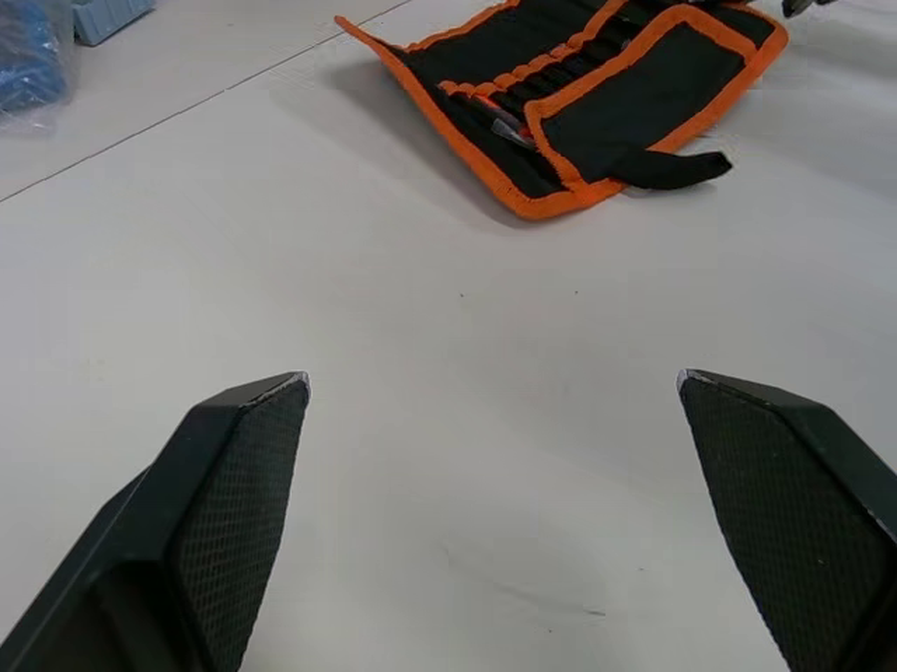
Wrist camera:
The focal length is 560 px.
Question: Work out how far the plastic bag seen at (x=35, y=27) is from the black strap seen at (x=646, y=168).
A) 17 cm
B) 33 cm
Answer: B

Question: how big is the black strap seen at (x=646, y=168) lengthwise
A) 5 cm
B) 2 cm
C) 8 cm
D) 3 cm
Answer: A

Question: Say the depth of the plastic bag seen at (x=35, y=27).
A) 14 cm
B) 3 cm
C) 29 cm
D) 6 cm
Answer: C

